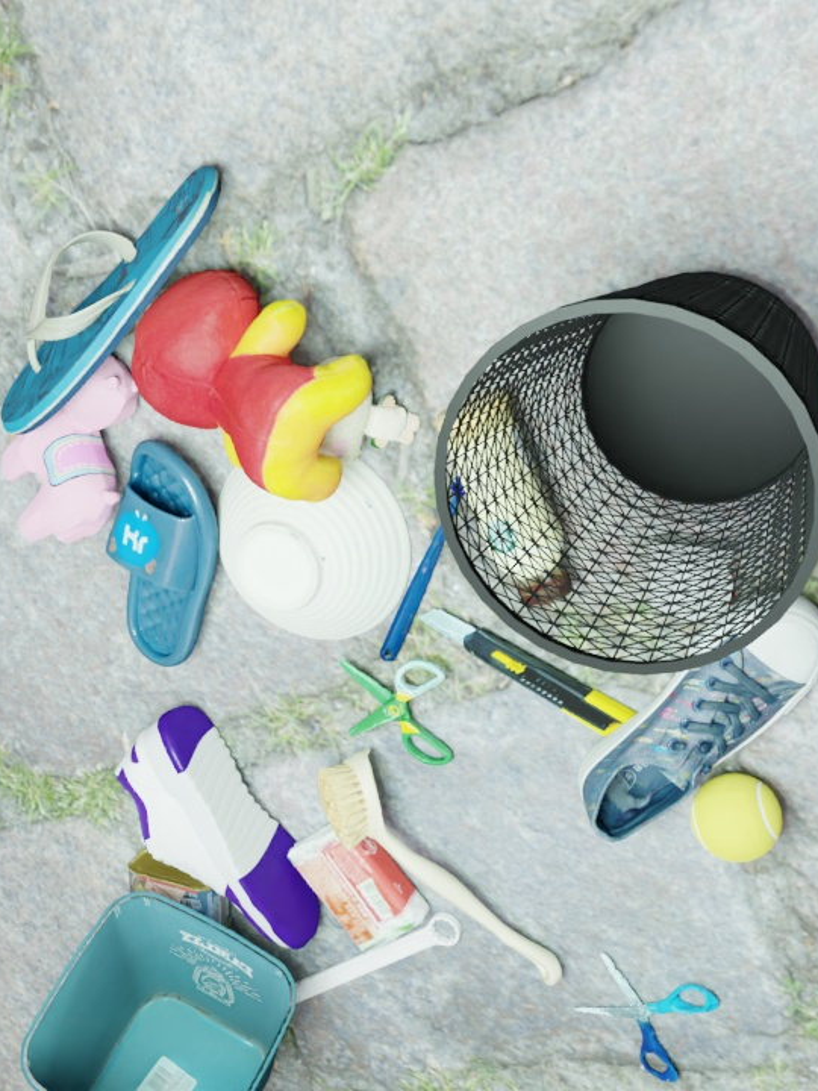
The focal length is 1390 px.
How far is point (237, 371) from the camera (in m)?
1.002
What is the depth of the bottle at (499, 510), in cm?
103.3
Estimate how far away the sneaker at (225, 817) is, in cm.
126.4
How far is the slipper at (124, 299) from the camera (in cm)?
110.0
